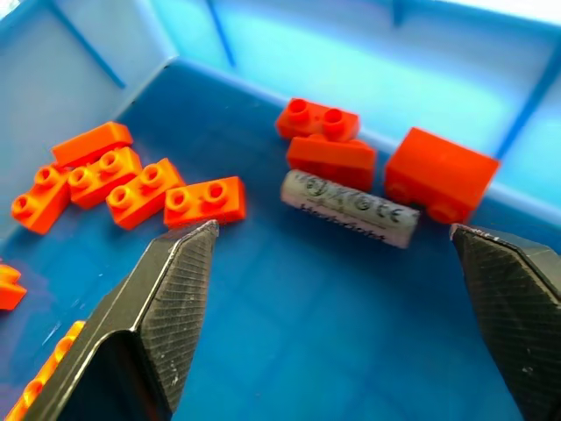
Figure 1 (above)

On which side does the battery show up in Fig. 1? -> right
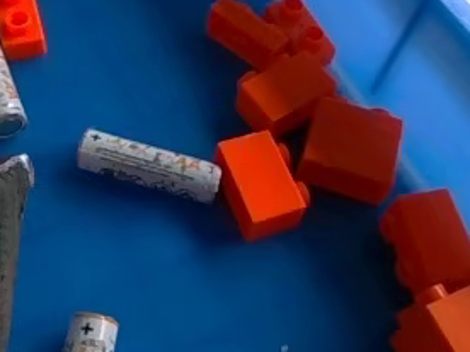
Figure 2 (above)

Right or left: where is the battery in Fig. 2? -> left
